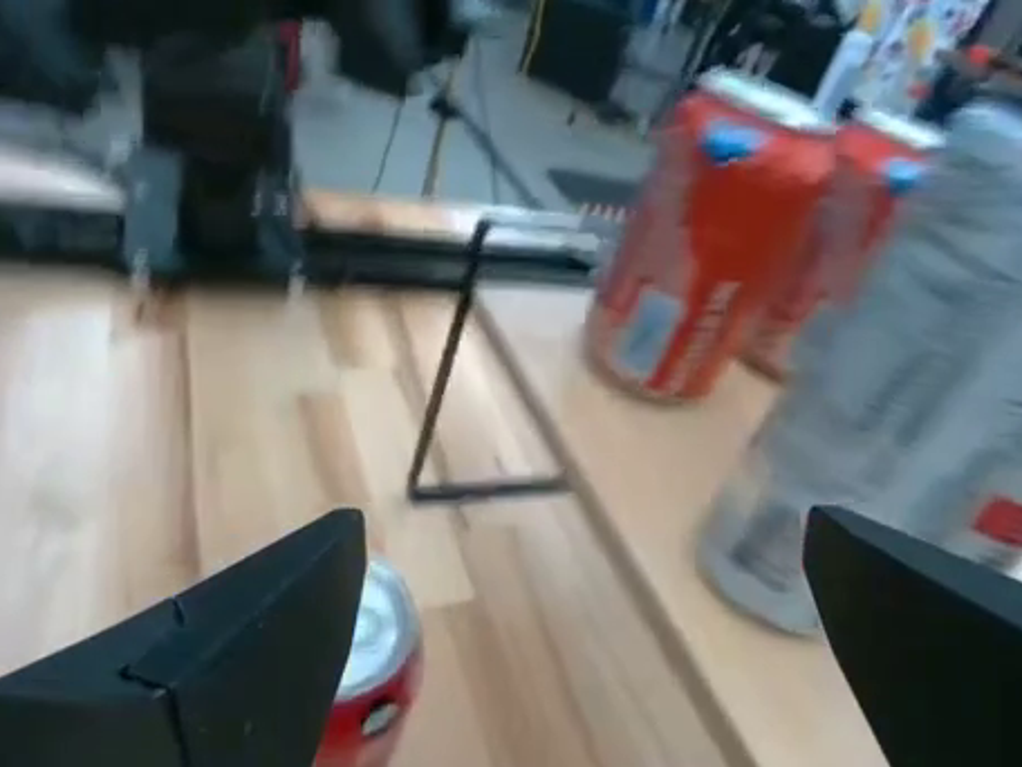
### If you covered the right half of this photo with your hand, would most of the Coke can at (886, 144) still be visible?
no

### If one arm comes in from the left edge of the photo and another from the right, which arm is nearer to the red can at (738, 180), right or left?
right

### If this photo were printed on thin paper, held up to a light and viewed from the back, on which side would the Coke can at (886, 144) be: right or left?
left

